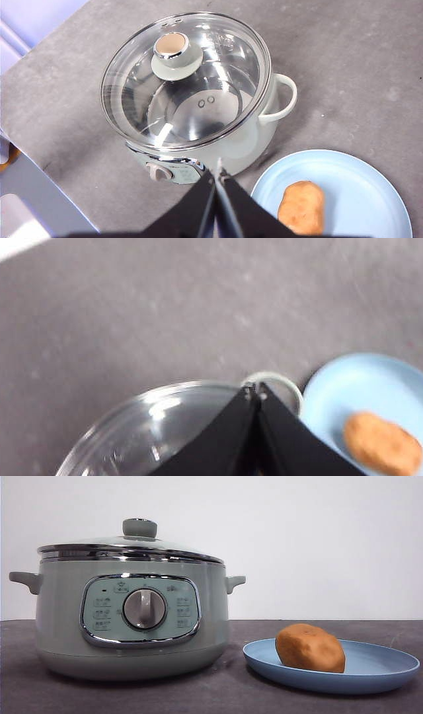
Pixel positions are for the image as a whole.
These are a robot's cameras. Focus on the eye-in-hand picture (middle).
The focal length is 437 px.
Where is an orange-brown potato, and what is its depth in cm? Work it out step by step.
Location: (382, 443)
Endpoints: (370, 469), (393, 422)
Apparent span = √((393 − 370)² + (469 − 422)²) = 52 px
True span ≈ 6.0 cm
Distance = focal length × true span ÷ apparent span = 437 × 6.0 ÷ 52 = 50.4 cm
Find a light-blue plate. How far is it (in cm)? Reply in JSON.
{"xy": [422, 396], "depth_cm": 58.1}
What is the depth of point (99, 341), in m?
0.623
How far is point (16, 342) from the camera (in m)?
0.616
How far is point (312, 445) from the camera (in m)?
0.091
